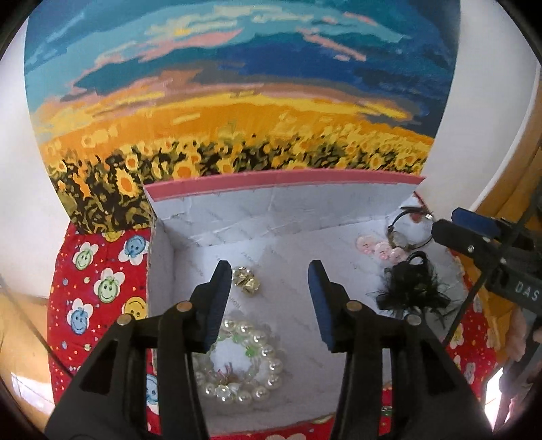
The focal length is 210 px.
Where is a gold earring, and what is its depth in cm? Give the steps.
Pixel: (246, 279)
Endpoints: (236, 286), (254, 274)
Span in the image = √((254 - 236)² + (286 - 274)²) = 22 px
Physical span ≈ 1.9 cm
Distance from the camera = focal length · physical span / span in the image = 210 · 1.9 / 22 = 18.1 cm
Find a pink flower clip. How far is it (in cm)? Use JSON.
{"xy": [383, 249], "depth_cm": 21.3}
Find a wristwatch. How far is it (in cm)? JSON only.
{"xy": [407, 230], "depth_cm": 22.4}
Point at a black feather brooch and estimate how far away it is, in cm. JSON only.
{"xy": [413, 291], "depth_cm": 14.3}
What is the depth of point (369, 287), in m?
0.185
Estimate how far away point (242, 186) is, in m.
0.147
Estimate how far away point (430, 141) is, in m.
0.215
